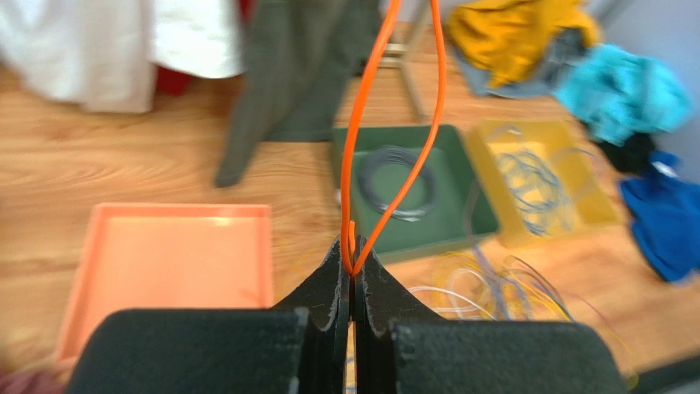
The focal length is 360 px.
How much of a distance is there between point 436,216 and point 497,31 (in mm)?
397

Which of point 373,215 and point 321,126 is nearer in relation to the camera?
point 373,215

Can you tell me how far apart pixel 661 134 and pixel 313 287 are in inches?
35.86

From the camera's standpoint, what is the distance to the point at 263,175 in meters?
0.485

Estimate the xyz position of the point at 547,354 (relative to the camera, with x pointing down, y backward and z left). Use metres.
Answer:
(0.013, -0.031, -0.017)

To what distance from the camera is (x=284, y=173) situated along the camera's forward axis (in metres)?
0.495

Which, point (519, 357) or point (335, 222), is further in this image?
point (335, 222)

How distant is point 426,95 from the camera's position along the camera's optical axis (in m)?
0.642

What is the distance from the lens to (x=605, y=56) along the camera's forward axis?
0.722 m

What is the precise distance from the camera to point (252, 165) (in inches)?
19.25

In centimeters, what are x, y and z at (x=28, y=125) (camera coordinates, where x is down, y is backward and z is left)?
(-9.3, -43.7, 40.6)

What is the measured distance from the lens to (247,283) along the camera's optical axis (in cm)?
41.1

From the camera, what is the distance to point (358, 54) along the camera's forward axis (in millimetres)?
513

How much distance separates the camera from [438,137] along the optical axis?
1.832 ft

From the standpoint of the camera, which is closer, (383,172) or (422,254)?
(422,254)

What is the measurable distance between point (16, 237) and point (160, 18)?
0.301m

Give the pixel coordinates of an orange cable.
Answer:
(346, 165)

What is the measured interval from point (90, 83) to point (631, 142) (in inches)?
35.19
